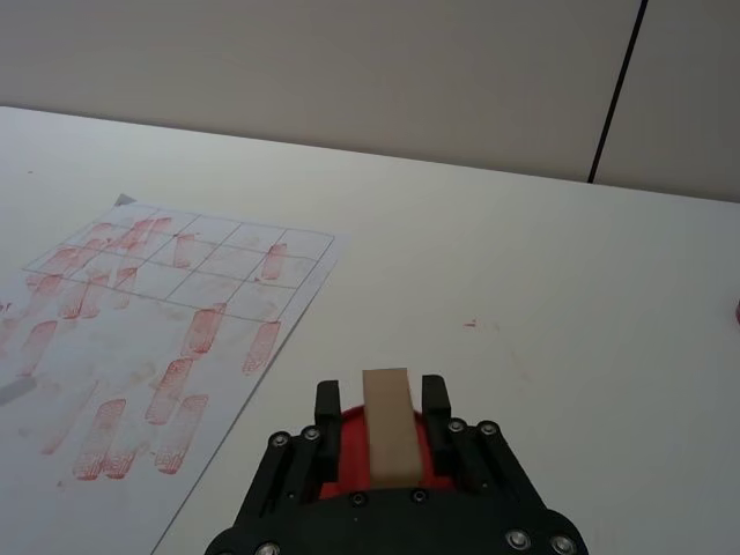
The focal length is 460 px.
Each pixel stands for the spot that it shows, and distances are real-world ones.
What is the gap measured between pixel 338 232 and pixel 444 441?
0.223m

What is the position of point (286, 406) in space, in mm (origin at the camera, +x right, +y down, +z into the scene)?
(-41, 64, 226)

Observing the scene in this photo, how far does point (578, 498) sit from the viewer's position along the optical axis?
190 mm

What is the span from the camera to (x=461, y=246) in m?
0.333

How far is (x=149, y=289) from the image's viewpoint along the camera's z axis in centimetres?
29.5

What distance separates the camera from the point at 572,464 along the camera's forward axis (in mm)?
203

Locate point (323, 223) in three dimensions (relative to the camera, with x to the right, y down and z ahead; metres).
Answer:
(-0.035, -0.042, 0.357)

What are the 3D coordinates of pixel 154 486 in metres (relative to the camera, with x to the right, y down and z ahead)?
(-0.091, 0.089, 0.192)

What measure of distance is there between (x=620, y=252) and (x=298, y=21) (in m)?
0.334

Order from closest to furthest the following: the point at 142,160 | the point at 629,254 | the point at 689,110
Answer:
the point at 629,254 < the point at 689,110 < the point at 142,160

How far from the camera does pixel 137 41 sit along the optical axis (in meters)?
0.469

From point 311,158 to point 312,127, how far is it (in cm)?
4.3

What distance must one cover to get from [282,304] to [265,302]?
0.011m

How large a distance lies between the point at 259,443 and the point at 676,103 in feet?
1.278

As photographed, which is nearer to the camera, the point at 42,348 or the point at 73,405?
the point at 73,405

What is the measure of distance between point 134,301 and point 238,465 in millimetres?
141

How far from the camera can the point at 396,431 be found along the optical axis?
15.5 cm

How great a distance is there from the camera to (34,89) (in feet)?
1.814

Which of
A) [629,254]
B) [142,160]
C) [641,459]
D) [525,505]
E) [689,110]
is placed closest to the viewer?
[525,505]

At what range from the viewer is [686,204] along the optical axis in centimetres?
37.2

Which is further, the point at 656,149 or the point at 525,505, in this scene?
the point at 656,149

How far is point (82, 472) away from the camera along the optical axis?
7.75 inches
